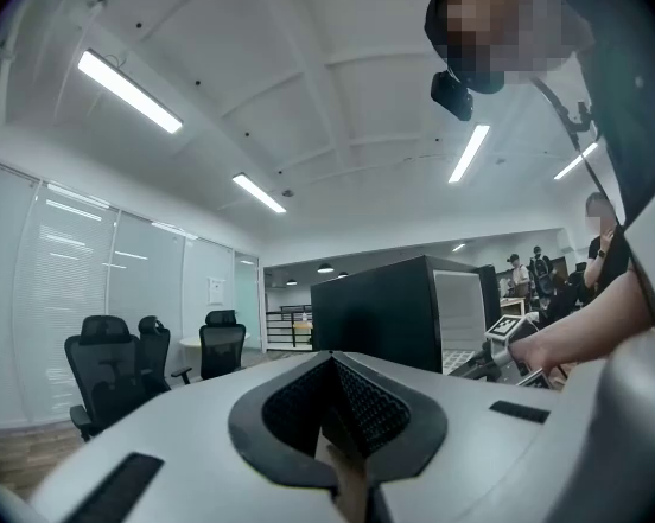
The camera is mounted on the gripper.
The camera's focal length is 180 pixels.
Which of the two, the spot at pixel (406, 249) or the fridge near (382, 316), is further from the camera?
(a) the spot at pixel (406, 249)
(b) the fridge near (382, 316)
a
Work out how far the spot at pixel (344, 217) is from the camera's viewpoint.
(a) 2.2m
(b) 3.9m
b
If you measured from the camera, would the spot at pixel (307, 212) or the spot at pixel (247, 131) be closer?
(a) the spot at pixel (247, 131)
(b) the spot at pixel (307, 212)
a
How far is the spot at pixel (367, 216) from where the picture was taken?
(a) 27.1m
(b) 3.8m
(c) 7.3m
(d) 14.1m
b
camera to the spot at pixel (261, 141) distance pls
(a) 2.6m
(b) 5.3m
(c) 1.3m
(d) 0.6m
a
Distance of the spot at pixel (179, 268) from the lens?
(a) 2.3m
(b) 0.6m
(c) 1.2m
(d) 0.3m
a
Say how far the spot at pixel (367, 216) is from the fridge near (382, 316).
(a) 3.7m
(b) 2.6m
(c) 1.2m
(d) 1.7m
a
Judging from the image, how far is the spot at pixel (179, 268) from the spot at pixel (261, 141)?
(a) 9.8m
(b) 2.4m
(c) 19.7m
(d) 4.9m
b
